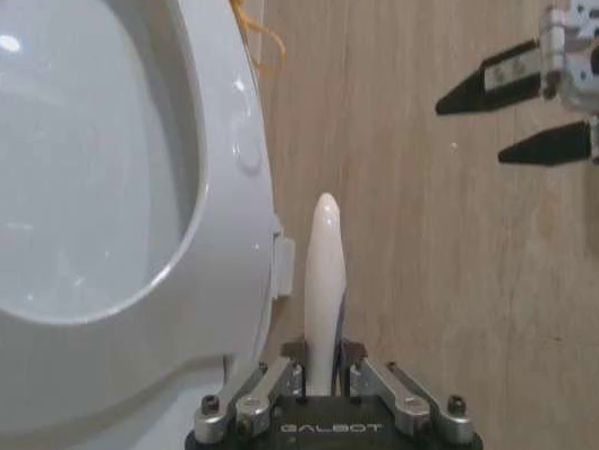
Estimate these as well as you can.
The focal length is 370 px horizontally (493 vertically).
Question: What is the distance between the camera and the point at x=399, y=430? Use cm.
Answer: 12.0 cm

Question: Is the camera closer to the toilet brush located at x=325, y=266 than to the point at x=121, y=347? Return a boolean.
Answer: true

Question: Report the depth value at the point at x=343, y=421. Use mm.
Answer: 126 mm

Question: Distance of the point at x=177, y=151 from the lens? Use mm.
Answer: 380 mm

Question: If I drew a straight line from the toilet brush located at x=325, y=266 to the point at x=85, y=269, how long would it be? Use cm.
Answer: 23.9 cm

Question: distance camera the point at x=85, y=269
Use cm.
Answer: 31.6 cm

